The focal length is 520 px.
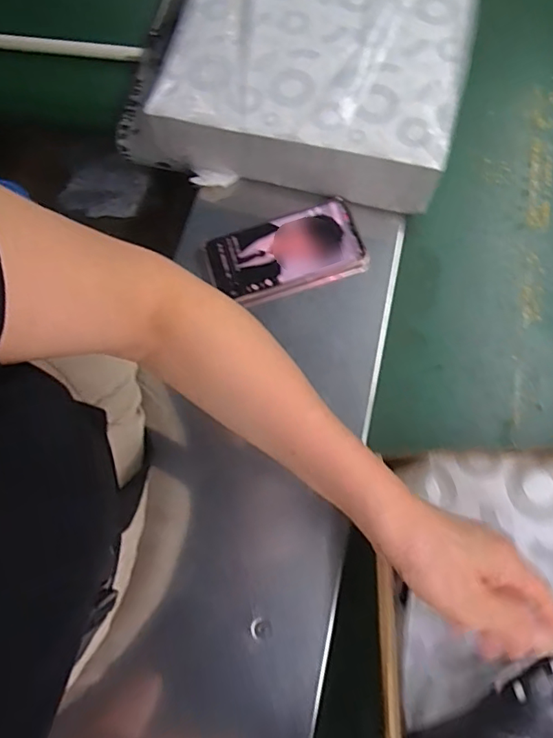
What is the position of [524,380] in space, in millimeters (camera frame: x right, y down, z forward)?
(256, 9, 521)

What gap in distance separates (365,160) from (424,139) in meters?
0.063

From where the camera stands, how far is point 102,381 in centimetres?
43.3

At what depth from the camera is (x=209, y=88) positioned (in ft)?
1.656

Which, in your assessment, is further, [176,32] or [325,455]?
[176,32]

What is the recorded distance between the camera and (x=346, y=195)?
533 mm

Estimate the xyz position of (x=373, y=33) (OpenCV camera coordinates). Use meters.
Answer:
(0.103, -0.361, 0.491)

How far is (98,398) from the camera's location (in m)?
0.423

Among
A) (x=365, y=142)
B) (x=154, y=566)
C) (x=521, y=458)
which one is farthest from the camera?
(x=154, y=566)

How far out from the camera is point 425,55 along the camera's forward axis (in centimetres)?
48.3

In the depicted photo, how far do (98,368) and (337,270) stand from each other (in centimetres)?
24.9

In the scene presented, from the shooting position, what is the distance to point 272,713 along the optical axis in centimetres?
48.8

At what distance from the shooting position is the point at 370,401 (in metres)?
0.520

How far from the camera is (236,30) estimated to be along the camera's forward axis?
511 mm

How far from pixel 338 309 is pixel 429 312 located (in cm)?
10.1

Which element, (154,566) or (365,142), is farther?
(154,566)

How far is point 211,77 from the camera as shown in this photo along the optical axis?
50.6 centimetres

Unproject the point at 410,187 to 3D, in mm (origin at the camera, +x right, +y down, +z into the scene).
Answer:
(137, -188, 495)

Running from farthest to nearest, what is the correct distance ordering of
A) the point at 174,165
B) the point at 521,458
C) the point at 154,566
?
the point at 174,165, the point at 154,566, the point at 521,458

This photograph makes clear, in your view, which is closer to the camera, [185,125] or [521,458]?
[521,458]

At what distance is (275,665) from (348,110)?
1.661ft

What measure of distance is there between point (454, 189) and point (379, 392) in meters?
0.254

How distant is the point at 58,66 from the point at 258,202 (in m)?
0.435
